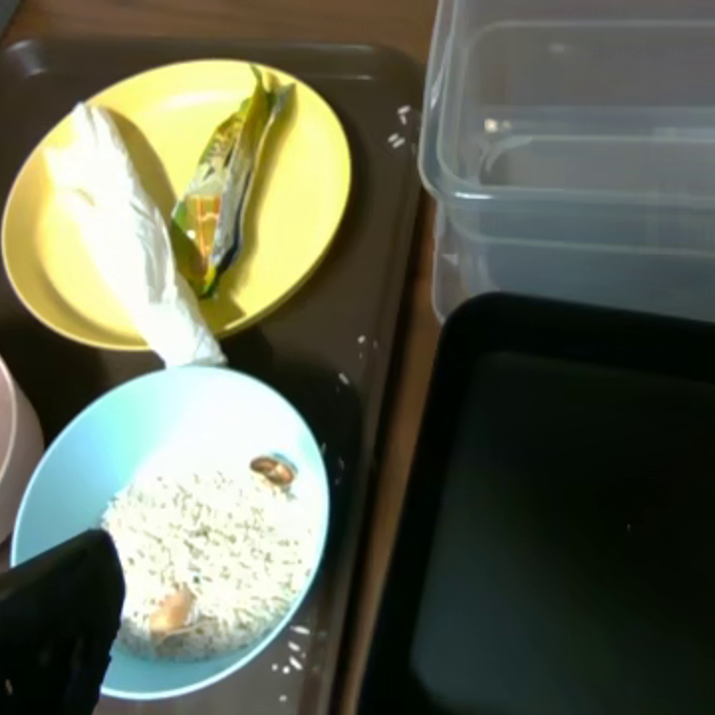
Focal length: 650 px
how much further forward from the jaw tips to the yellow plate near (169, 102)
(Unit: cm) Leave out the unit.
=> 32.9
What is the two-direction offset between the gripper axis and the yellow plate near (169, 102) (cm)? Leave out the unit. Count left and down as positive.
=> +15.5, -5.0
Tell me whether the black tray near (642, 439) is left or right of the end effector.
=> right
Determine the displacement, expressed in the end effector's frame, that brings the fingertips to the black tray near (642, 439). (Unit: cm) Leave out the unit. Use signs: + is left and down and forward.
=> -9.1, +7.9, +16.9
